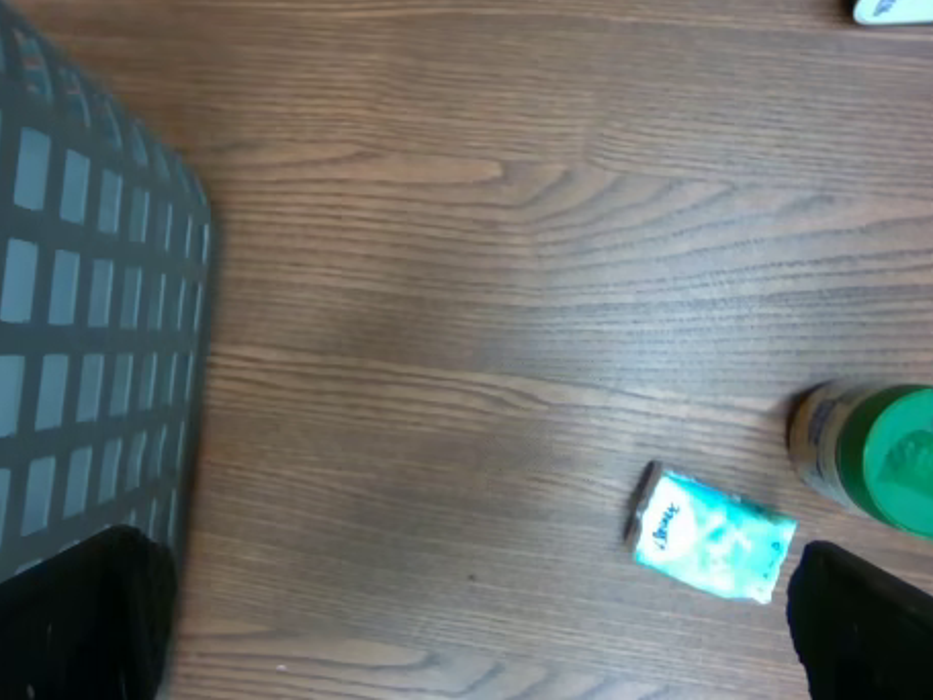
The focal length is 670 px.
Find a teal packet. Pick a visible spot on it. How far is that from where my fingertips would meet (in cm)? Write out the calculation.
Where the fingertips would meet: pixel (469, 569), depth: about 9.5 cm
Teal packet: pixel (706, 537), depth: about 34.3 cm
Ahead = object depth - fingertip depth = 34.3 - 9.5 = 24.8 cm
Right of the fingertips: about 12.1 cm
Down from the fingertips: about 7.2 cm
Distance = sqrt(ahead^2 + right^2 + down^2) = sqrt(24.8^2 + 12.1^2 + 7.2^2) = 28.5 cm
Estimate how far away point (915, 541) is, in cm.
36.1
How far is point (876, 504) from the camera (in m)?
0.284
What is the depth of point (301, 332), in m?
0.392
